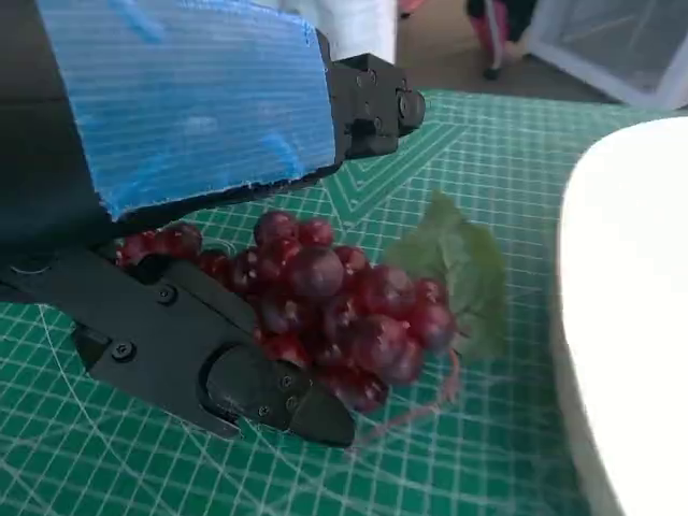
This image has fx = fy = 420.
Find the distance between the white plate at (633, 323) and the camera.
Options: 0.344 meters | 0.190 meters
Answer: 0.190 meters
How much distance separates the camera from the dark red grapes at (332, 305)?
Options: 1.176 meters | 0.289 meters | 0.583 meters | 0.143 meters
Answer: 0.143 meters
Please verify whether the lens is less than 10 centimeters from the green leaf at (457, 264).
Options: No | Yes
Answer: No
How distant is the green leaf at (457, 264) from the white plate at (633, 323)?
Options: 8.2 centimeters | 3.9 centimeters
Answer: 8.2 centimeters
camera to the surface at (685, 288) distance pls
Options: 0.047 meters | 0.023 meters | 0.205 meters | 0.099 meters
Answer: 0.205 meters
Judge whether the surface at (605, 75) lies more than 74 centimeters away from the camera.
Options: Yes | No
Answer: Yes
